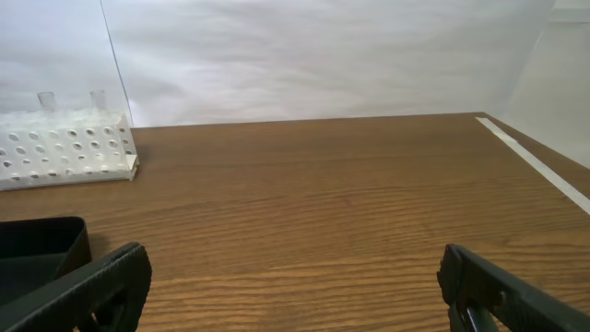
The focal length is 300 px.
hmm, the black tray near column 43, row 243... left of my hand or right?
Left

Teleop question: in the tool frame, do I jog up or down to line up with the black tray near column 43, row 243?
Down

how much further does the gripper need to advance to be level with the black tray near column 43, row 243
16.3 cm

